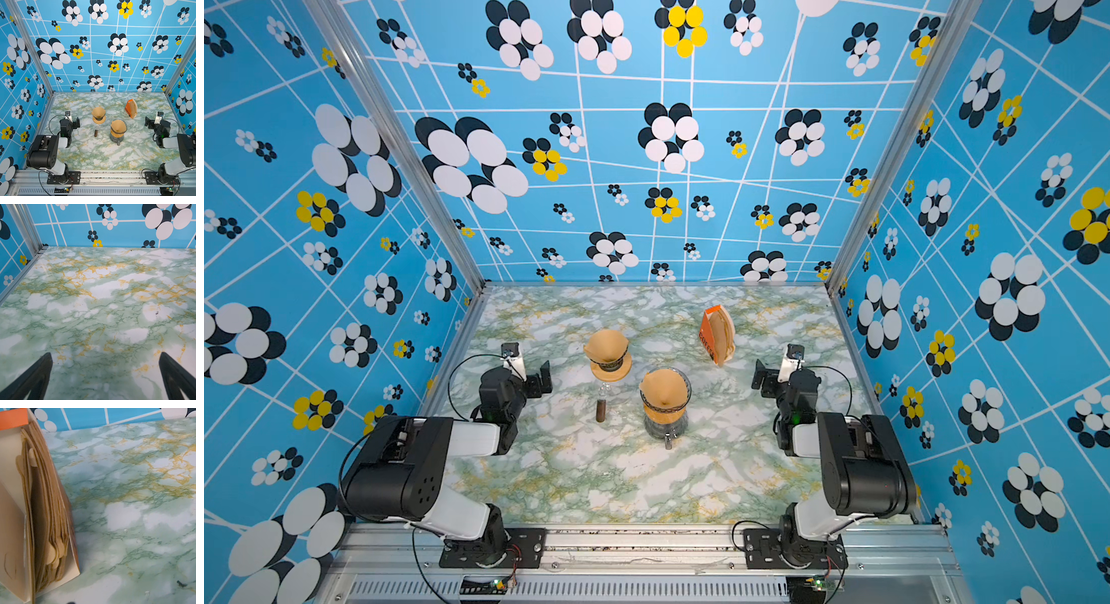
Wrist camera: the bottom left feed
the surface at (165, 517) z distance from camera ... 0.221 m.
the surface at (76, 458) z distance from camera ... 0.364 m.
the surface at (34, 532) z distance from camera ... 0.209 m.
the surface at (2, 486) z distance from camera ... 0.257 m.
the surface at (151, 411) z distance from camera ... 0.409 m.
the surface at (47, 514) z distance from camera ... 0.197 m.
